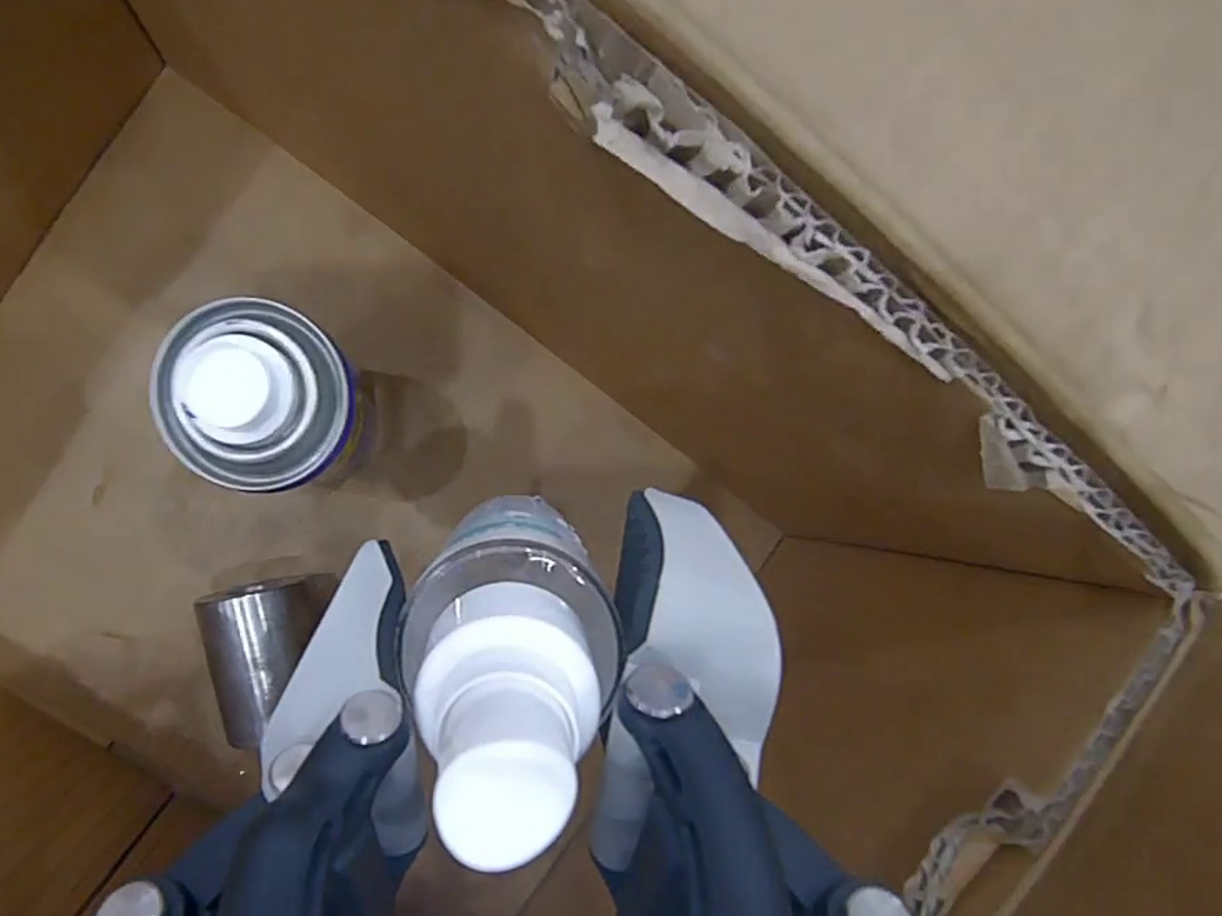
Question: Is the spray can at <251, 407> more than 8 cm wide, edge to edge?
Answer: No.

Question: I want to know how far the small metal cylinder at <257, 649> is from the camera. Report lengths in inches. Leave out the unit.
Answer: 8.5

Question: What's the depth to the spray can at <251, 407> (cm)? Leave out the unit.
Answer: 13.8

